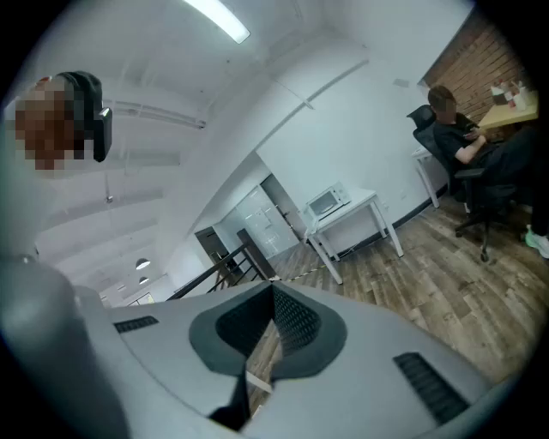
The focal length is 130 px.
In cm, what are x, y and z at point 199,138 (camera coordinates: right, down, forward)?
(-157.4, -173.4, 228.3)

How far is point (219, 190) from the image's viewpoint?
8.093 feet

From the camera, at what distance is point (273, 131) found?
5.791ft

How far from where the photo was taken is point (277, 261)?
407.9 centimetres

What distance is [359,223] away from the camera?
5.465 ft

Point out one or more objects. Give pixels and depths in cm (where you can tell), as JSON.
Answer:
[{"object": "white worktop", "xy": [362, 196], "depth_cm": 116.4}, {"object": "strip light", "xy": [219, 20]}, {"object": "microwave", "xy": [328, 203], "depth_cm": 142.3}, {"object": "dark stair railing", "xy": [219, 268]}, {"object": "seated person", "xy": [454, 129]}, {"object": "office chair", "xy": [480, 184]}]

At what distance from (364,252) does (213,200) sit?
2955mm

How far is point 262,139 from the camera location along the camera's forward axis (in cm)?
183.0

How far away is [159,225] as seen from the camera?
4129mm

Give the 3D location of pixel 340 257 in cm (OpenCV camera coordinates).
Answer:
(107.5, 60.4, 189.2)

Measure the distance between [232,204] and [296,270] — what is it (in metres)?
3.448

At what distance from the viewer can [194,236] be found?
167.02 inches

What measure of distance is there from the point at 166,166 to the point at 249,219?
3133mm

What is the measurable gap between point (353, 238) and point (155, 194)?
5.154m

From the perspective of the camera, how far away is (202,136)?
223.9 cm

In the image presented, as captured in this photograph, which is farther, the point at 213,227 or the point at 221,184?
the point at 213,227

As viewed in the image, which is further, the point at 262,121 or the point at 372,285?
the point at 262,121

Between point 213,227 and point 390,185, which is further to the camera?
point 213,227
